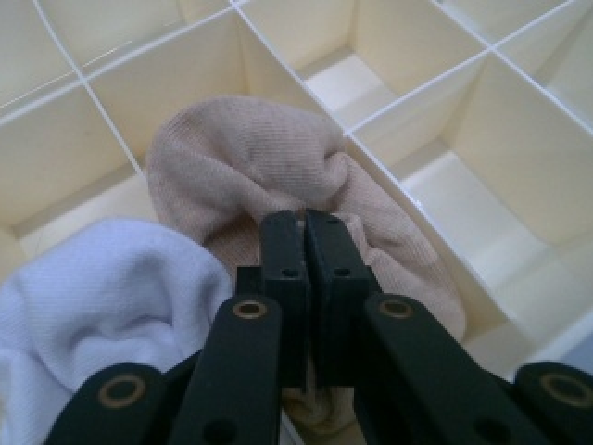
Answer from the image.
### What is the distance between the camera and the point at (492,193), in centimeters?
16.5

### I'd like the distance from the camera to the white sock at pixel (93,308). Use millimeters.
82

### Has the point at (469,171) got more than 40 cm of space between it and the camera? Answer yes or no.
No

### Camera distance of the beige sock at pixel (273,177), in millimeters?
100

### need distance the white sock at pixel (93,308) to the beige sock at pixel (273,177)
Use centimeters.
5.1

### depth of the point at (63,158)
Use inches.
5.5

